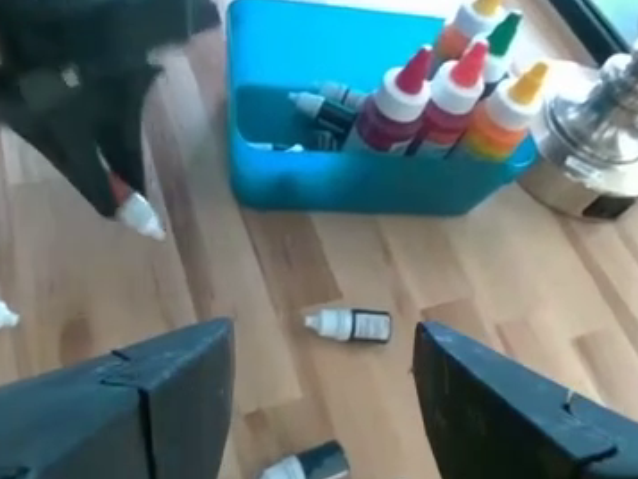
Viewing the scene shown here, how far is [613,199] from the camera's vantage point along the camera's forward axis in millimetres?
416

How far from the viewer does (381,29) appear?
1.313 ft

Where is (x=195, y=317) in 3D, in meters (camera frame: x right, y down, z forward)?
(-0.070, 0.044, 0.324)

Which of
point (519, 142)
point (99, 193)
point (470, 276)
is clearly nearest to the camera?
point (99, 193)

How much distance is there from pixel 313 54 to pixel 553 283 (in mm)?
227

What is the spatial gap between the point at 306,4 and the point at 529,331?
252mm

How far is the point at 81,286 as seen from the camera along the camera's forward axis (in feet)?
1.03

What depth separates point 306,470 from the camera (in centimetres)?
28.3

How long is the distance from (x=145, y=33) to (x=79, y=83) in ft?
0.16

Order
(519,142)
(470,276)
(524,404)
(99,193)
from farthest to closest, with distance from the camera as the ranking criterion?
(470,276) > (519,142) > (99,193) > (524,404)

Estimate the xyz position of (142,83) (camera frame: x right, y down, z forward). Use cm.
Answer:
(-9.3, -8.2, 29.9)

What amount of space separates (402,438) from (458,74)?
0.662 ft

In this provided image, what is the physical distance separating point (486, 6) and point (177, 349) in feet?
1.13

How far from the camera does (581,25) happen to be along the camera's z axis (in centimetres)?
55.4

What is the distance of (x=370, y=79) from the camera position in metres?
0.44

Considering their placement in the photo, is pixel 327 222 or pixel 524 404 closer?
pixel 524 404

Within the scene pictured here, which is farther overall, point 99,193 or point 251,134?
point 251,134

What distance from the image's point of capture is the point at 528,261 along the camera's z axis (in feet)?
1.33

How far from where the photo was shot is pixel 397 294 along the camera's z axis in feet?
1.20

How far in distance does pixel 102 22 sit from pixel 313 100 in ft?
0.60

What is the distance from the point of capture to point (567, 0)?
0.56 m

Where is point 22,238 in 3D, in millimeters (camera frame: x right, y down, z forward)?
(-169, -1, 320)

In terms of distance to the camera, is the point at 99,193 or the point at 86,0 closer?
the point at 86,0
